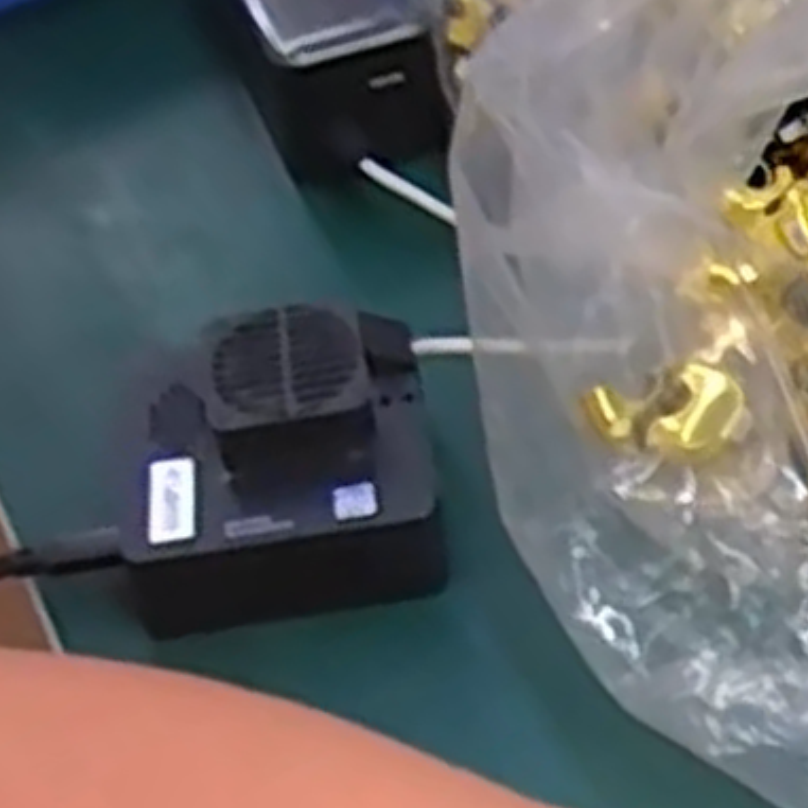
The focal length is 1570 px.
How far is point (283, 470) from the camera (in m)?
0.382
